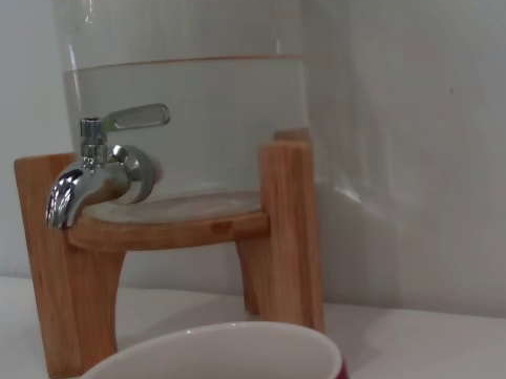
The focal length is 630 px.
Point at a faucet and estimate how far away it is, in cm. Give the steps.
Location: (110, 172)
Opposite edges: (81, 154), (153, 184)
Apparent size = √((153 − 81)² + (184 − 154)²) = 78 px
Physical size ≈ 4.2 cm
Depth = focal length × physical size ÷ apparent size = 630 × 4.2 ÷ 78 = 33.9 cm
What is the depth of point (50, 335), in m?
0.41
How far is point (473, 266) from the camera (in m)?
0.47
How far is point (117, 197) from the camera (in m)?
0.35
